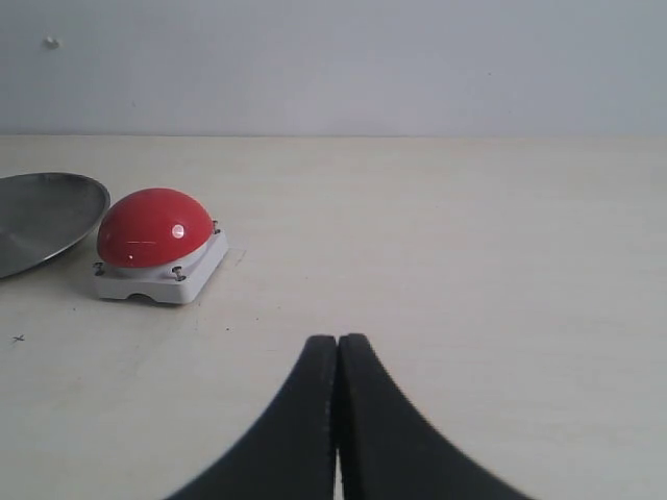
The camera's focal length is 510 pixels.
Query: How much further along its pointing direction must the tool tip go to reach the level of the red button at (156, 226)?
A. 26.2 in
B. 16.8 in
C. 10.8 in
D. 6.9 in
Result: C
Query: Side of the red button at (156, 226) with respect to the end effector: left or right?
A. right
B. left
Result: B
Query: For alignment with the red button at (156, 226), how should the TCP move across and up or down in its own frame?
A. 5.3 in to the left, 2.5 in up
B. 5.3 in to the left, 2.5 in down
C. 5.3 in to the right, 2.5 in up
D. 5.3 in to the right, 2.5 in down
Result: B
